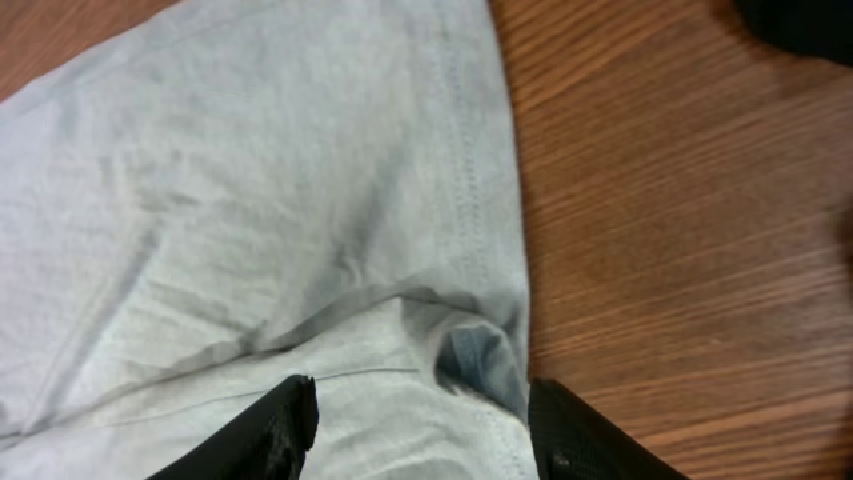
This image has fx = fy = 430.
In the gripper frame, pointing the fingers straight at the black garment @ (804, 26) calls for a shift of 10.1 cm right and 7.5 cm up.
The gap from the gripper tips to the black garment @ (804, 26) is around 13.7 cm.
